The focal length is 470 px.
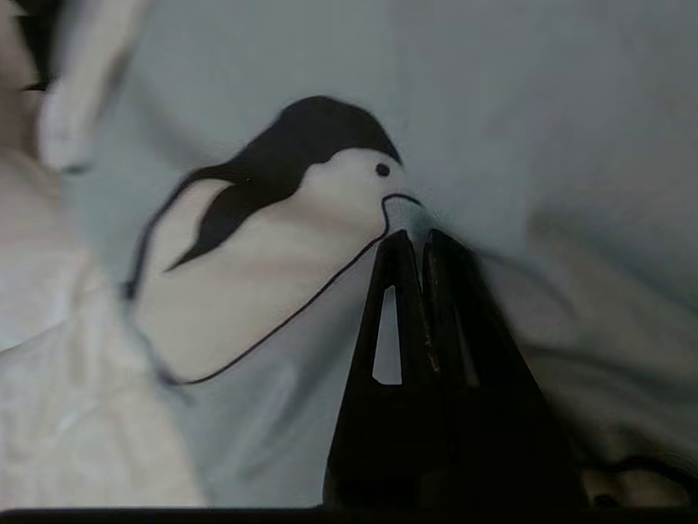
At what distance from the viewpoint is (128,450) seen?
1.439 ft

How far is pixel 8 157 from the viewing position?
23.13 inches

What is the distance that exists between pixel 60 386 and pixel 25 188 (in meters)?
0.23

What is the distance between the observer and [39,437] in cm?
49.9

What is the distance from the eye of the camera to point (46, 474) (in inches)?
18.65

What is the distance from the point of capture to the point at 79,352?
1.718ft

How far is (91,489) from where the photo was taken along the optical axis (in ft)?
1.45

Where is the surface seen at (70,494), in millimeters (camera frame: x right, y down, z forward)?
(-255, 214, 450)

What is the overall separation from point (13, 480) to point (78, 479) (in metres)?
0.09

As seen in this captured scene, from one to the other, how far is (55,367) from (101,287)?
9.5 centimetres

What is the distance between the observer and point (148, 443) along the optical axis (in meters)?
0.43

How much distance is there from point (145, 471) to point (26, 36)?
60.1 centimetres

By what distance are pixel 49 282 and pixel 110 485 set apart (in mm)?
239

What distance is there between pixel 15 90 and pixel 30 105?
0.03 m

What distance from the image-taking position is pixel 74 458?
466 millimetres

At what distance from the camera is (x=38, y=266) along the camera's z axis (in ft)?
1.77

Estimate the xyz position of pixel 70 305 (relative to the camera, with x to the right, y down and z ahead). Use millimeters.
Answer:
(-310, 49, 551)

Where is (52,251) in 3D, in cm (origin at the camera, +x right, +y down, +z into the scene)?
(-32.5, -1.1, 54.3)
